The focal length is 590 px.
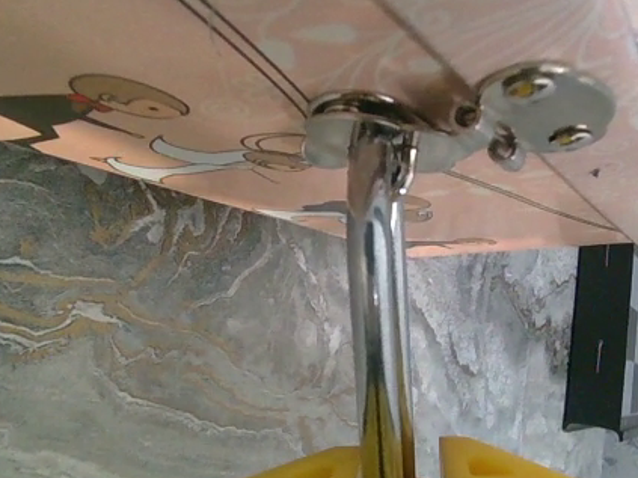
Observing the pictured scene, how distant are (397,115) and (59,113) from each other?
0.157 feet

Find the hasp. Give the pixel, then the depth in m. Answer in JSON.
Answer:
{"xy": [364, 118], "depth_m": 0.064}

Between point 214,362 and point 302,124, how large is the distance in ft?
0.300

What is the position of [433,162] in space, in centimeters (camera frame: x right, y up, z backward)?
(1.5, 1.0, -7.4)

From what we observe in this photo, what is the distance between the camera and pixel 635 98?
0.058m

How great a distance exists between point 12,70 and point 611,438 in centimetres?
69.7

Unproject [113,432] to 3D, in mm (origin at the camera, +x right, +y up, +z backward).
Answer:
(-43, -41, -130)

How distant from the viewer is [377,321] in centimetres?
6.9

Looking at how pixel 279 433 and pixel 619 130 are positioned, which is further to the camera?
pixel 279 433

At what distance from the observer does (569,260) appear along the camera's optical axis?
42.0cm

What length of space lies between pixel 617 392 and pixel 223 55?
426 millimetres

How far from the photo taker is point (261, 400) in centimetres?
16.5

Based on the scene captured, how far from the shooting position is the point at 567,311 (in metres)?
0.420

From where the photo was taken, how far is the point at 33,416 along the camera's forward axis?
116 mm

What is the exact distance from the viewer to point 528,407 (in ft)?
1.158

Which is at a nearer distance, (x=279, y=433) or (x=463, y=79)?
(x=463, y=79)

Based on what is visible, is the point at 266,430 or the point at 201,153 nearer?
the point at 201,153

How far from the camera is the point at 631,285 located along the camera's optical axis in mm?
413
